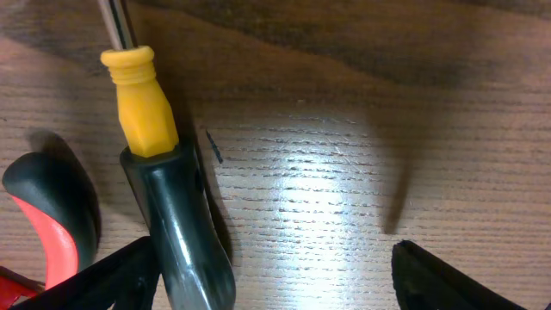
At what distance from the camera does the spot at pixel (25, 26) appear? It's about 0.067 metres away.
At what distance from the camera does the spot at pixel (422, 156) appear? It's about 0.086 metres away.
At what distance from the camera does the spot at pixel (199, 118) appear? It's about 0.079 metres away.
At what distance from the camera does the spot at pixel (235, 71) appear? It's about 0.072 metres away.
